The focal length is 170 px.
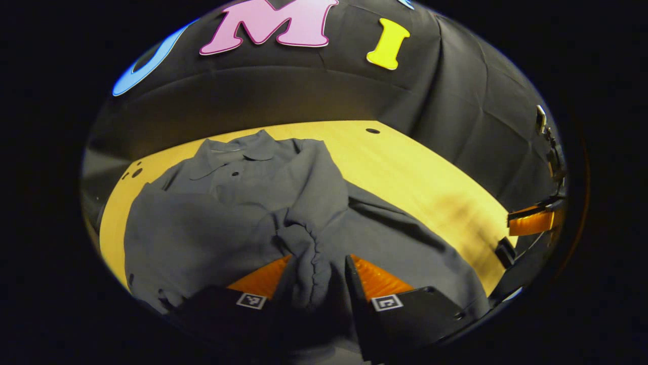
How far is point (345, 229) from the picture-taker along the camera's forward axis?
0.623 feet

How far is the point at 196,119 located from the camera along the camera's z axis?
35.1cm

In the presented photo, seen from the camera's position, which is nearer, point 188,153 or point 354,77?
point 188,153

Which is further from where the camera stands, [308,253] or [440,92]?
[440,92]

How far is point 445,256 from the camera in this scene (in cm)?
15.2

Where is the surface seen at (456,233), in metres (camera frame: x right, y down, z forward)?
(0.232, 0.094, 0.201)

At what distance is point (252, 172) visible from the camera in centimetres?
26.2

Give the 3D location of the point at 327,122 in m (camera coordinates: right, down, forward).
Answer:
(0.014, -0.269, 0.562)

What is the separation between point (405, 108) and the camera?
58.0 cm

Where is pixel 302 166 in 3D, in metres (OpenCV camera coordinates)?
(-0.036, -0.040, 0.280)

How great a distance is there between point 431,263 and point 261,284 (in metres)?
0.187

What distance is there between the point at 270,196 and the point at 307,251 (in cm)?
10.8

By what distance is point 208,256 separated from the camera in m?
0.135

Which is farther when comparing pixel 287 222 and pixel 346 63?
pixel 346 63

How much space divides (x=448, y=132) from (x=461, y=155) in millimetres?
162

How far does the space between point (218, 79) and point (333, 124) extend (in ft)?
1.414

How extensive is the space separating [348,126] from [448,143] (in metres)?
0.464

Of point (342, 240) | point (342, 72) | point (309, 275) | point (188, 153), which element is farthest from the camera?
point (342, 72)

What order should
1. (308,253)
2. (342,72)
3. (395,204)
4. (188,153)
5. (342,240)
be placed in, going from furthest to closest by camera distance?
(342,72)
(188,153)
(395,204)
(342,240)
(308,253)

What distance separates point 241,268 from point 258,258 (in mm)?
24

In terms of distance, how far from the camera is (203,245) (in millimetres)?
145

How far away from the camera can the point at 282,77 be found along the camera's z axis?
14.15 inches

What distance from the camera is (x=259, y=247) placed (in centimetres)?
16.0
